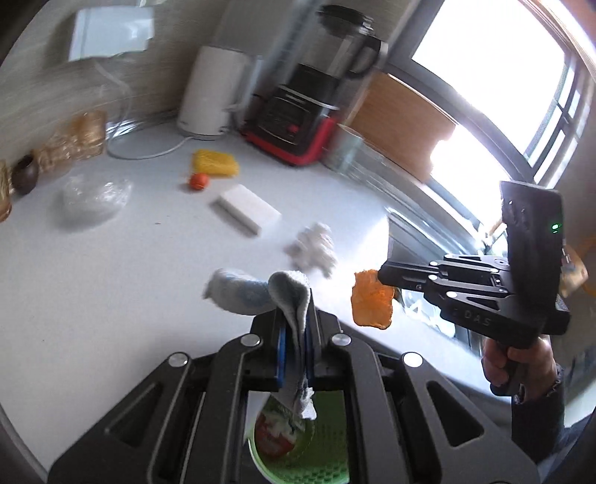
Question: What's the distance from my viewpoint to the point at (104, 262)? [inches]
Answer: about 8.5 inches

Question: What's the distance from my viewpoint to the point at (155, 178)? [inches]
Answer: about 14.1 inches

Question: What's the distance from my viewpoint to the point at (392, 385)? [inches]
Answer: about 2.5 inches

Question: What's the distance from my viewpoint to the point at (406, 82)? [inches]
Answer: about 24.8 inches

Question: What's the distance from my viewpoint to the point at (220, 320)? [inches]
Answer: about 9.6 inches

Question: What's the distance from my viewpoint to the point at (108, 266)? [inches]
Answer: about 8.6 inches

